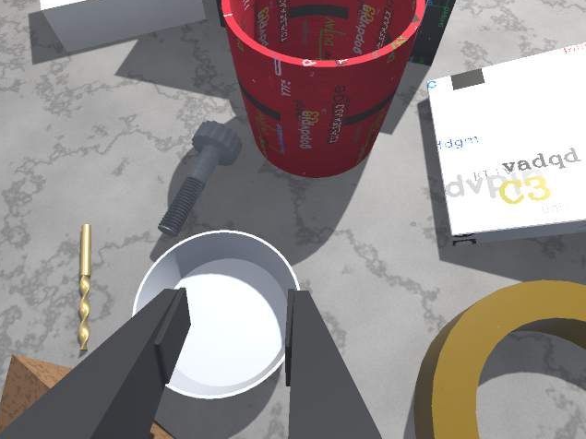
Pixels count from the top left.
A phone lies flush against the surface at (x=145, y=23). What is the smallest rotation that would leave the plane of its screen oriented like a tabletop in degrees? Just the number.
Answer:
90
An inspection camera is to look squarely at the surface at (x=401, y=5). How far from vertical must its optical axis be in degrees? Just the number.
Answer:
88
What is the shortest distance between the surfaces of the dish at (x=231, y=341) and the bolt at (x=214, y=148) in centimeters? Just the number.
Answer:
1.1
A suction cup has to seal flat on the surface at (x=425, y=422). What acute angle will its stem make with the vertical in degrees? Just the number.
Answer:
90
